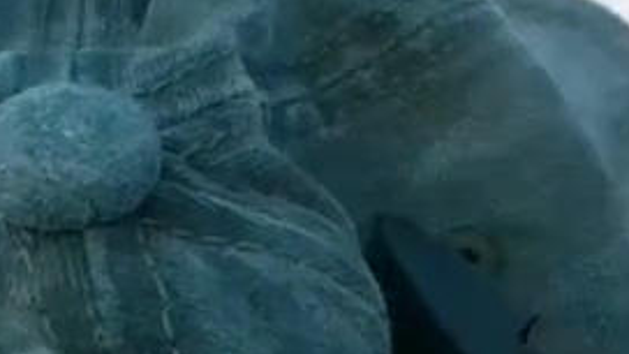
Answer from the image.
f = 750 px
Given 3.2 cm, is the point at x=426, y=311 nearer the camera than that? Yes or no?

No.

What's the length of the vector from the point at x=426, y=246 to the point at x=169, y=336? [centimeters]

Roughly 3.8 cm in a straight line.

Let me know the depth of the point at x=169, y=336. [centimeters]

Somewhere near 7.0 cm.

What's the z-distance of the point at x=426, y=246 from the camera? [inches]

It's 3.8 in away.

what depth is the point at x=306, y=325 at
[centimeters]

7.4 cm from the camera.

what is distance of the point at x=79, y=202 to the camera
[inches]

I'd estimate 3.0 in.

